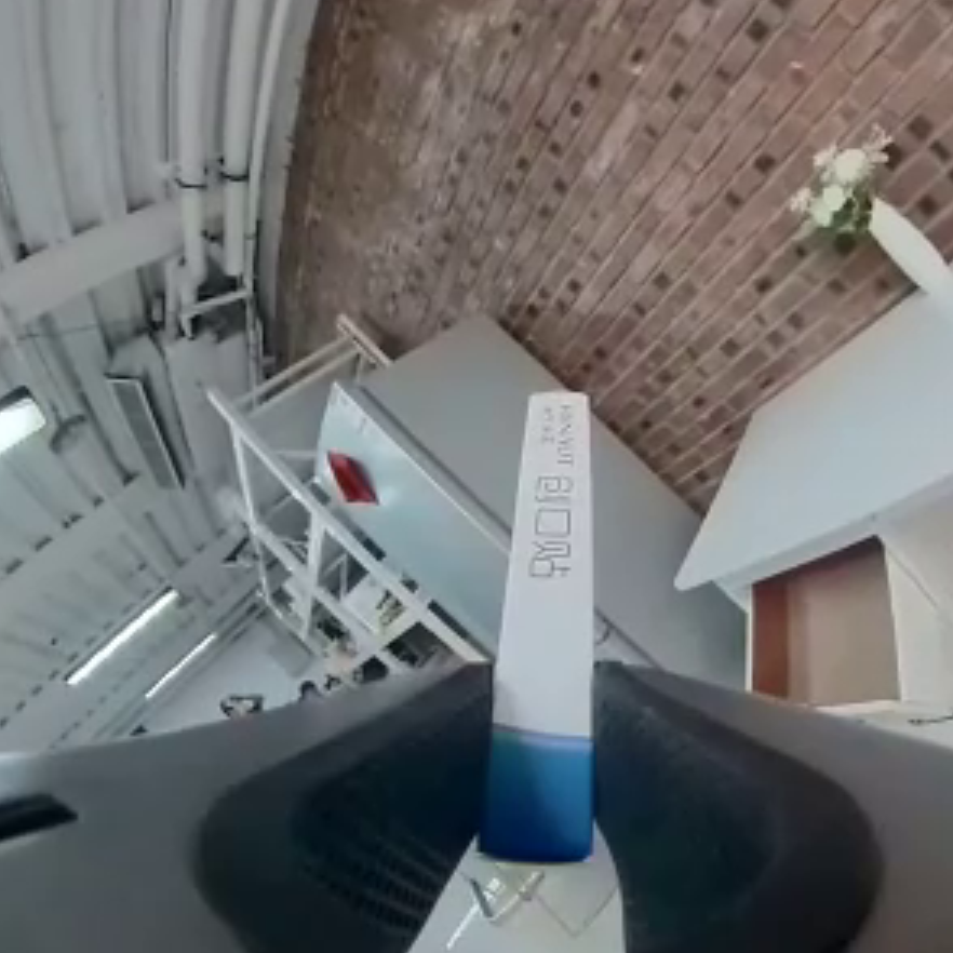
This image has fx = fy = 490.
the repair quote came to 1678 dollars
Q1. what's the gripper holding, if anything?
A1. a long white and blue box-like object

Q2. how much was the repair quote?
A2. 1678 dollars

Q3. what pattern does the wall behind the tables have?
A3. reddish brick pattern

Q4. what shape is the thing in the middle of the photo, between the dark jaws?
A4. it's a long, thin rectangular shape.

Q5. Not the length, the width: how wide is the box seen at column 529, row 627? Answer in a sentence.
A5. My estimate is 0.9 inches.

